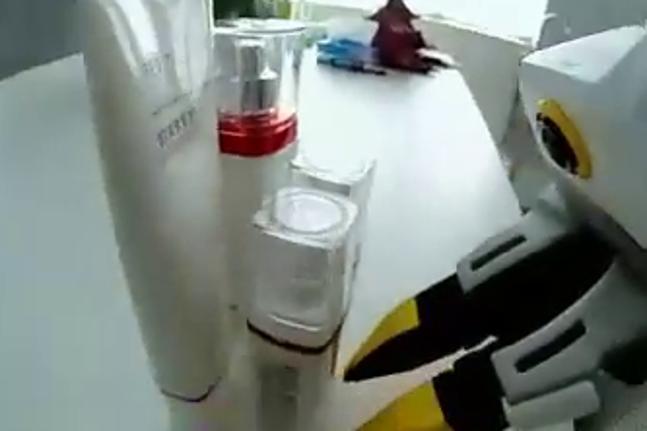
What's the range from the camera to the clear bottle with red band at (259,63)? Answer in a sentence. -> The range from the camera to the clear bottle with red band at (259,63) is 5.5 in.
